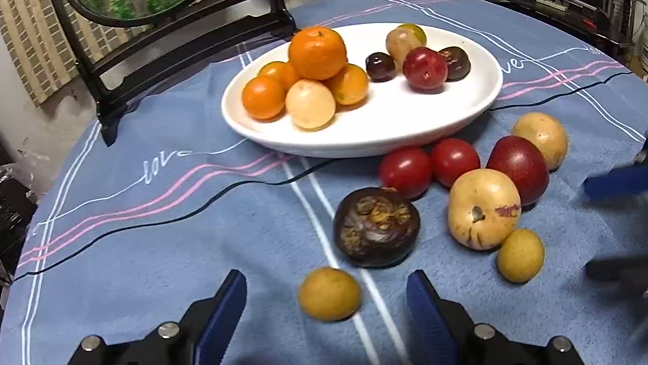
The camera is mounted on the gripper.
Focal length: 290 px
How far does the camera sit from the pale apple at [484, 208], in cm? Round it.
Maybe 12 centimetres.

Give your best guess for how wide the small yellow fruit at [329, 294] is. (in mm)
About 30 millimetres, judging by the image.

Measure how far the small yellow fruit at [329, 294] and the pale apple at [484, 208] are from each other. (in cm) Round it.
Around 8 centimetres, point to point.

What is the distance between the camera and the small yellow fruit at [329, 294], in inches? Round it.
Estimated at 5 inches.

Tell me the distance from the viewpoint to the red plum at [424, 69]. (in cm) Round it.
21 centimetres from the camera.

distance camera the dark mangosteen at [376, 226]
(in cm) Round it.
About 14 centimetres from the camera.

